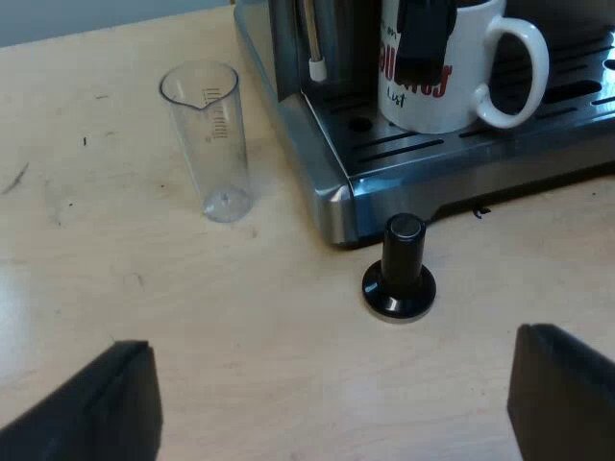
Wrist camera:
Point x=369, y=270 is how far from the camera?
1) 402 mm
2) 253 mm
1
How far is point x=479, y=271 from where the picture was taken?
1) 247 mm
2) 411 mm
2
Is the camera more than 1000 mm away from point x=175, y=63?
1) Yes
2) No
2
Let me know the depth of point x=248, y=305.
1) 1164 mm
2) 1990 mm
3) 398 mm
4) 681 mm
3
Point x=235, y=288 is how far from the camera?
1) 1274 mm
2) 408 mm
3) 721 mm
2
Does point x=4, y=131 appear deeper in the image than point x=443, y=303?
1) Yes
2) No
1
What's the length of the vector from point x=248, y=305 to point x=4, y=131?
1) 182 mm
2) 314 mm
2
